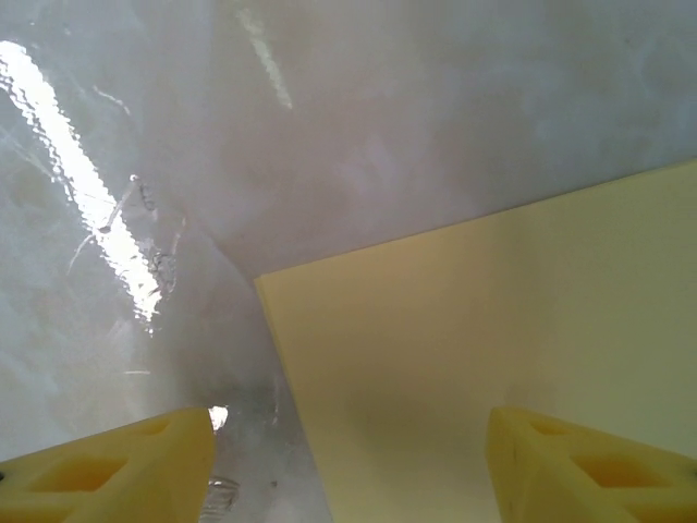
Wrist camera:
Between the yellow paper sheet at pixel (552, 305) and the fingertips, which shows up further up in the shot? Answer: The yellow paper sheet at pixel (552, 305).
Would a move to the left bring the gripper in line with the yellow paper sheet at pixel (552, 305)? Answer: No
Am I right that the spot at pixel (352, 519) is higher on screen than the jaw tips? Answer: No.
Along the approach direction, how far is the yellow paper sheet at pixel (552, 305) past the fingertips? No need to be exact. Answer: Approx. 2 centimetres.
